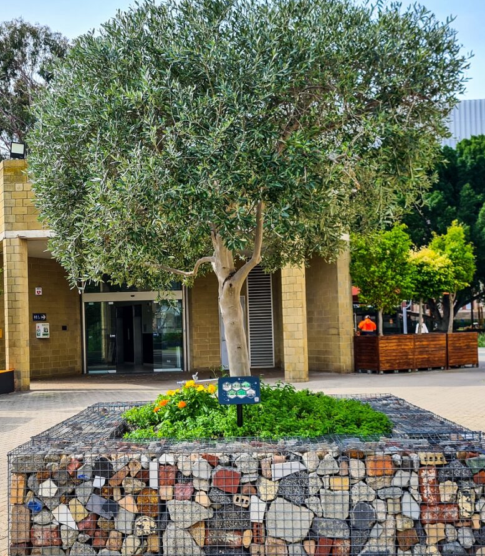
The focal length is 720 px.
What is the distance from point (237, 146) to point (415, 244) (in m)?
28.2

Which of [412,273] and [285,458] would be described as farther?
[412,273]

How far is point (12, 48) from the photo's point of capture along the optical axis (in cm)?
3823

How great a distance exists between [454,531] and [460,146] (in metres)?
32.9

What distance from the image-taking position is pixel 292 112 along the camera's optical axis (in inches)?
252

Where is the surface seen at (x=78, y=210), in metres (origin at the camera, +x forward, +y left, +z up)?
(7.04, 1.59, 0.65)

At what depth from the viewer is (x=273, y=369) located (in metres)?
20.9

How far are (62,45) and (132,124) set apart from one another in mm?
35474

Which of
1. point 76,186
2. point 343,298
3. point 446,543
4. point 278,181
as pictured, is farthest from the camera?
point 343,298

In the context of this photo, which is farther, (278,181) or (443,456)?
(278,181)

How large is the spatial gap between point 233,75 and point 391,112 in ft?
4.62

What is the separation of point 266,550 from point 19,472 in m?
1.70

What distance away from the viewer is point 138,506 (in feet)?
15.5

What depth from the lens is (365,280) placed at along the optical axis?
1846cm

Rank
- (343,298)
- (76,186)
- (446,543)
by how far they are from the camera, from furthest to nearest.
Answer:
(343,298) > (76,186) > (446,543)

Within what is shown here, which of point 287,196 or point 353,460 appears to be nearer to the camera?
point 353,460

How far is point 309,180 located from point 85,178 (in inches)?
96.7

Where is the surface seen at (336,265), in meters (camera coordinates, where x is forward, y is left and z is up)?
(18.79, -2.46, 0.32)

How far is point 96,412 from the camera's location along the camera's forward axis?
23.8 ft

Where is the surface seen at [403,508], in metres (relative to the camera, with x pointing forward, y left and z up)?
(4.63, -1.03, -1.48)

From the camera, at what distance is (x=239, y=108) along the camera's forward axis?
5.86 meters

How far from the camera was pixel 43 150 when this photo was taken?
7.50 metres

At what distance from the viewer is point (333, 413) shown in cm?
624
